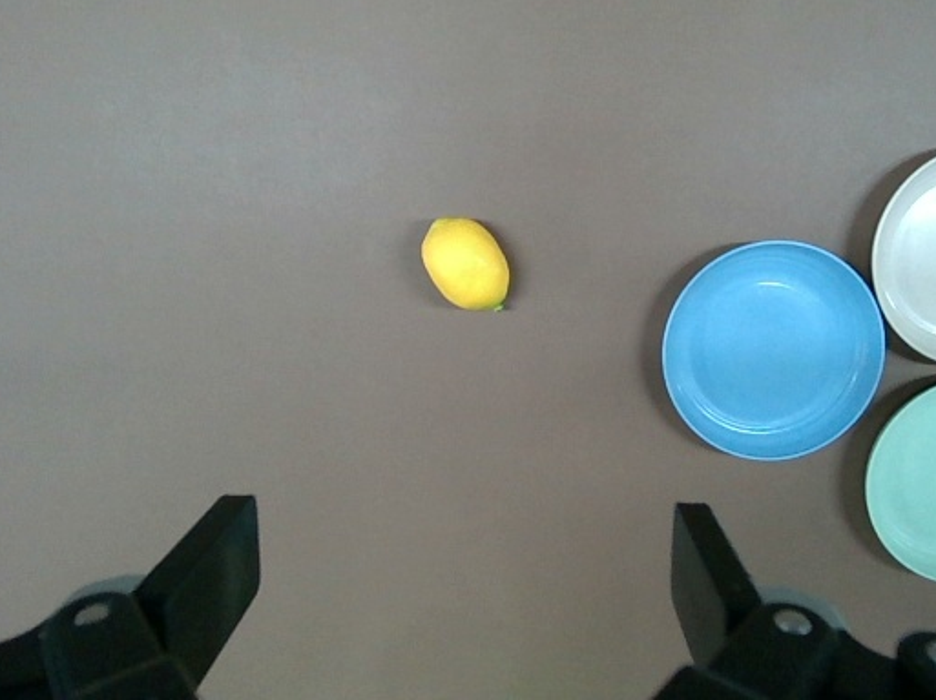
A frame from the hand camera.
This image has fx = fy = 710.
Prompt: Sideways adjustment for the lemon? Answer in cm. No need to be exact. Say it as you would aloud.
Response: Left by three centimetres

Prompt: Am I supposed to move up or down in my camera frame to point at the lemon?
Response: Up

Prompt: Along the approach vector, what's the offset from the TCP to the lemon? Answer in cm. No need to be exact. Say it as you would aloud.
Response: Forty-two centimetres

